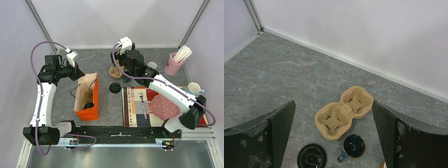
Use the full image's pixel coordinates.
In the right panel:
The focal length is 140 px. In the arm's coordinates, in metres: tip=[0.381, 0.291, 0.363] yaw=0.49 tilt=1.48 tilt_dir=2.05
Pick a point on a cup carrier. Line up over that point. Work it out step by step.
Cup carrier: at (343, 112)
Going straight down, the gripper lands at: (326, 153)
Error right in the image ≈ 0.049 m
Error up in the image ≈ 0.112 m
Image right, in the arm's axes = (cos(yaw), sin(yaw)) = (cos(0.49), sin(0.49)) = (0.882, 0.471)
Image up, in the arm's axes = (-sin(yaw), cos(yaw)) = (-0.471, 0.882)
Move = error right * image right + error up * image up = 0.049 * (0.882, 0.471) + 0.112 * (-0.471, 0.882) = (-0.010, 0.122) m
Target = tip + move = (0.381, 0.291) + (-0.010, 0.122) = (0.371, 0.413) m
Length of the move = sqrt((-0.010)^2 + 0.122^2) = 0.122 m
Lined up before the move (within 0.02 m)? 0.122 >= 0.02, so no
